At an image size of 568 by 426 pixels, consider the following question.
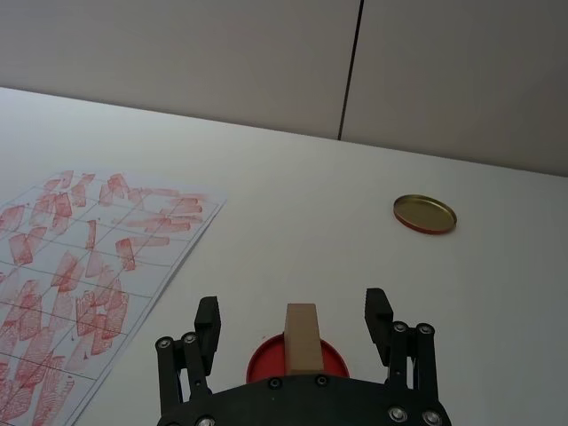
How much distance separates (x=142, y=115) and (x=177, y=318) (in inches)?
15.31

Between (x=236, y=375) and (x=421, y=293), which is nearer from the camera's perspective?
(x=236, y=375)

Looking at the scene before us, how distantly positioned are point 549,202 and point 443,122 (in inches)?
6.29

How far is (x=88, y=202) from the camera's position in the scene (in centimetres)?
34.8

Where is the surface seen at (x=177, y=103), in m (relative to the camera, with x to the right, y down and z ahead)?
(-0.163, -0.171, 0.543)

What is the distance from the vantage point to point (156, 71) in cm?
52.1

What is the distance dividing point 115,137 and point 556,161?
1.942ft

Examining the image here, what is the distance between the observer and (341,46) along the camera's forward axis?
0.444 m

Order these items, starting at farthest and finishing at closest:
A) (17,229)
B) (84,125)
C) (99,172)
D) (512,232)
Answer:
(84,125)
(99,172)
(512,232)
(17,229)

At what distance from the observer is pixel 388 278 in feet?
0.965

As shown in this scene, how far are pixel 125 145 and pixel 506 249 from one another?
45.0 centimetres

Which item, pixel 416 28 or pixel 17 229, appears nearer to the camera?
pixel 17 229

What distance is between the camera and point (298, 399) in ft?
0.340

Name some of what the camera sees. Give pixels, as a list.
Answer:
- stamp [301,337]

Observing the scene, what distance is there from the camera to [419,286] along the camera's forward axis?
0.949 ft

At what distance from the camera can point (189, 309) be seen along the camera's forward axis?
25.6 centimetres

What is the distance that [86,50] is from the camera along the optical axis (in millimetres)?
526

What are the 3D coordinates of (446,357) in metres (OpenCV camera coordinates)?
(0.114, 0.099, 0.238)
